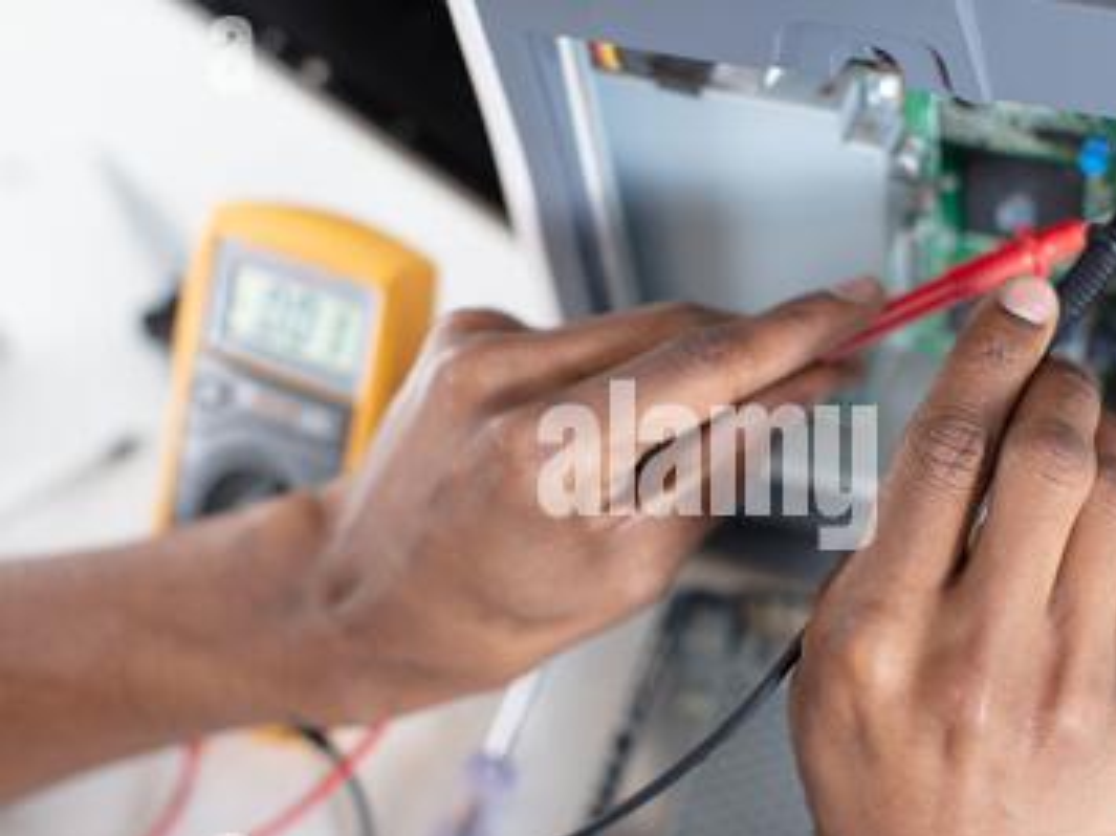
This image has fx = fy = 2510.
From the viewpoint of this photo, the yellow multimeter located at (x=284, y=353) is 95.8 cm away.
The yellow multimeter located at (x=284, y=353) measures 8.8 cm across.
